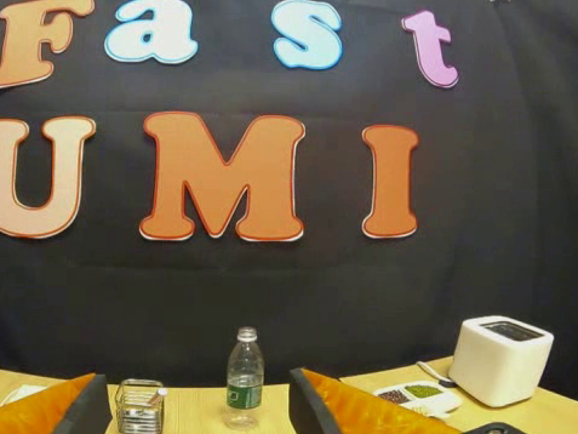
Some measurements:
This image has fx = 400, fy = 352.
What's the z-distance of point [400, 193] from the camera?
(a) 0.935 meters
(b) 0.504 meters
(a) 0.935 meters
Measured from the camera, is point [391, 321] farther than point [488, 387]?
(a) Yes
(b) No
(a) Yes
Calculate the distance from point [400, 193] to point [173, 68].
(a) 0.411 meters
(b) 1.523 meters
(c) 0.984 meters
(d) 0.636 meters
(d) 0.636 meters
From this vantage point, how far off is point [212, 207]?
(a) 0.317 meters
(b) 0.515 meters
(c) 0.835 meters
(c) 0.835 meters
Give me the depth of point [435, 187].
(a) 0.936 meters
(b) 1.789 meters
(a) 0.936 meters
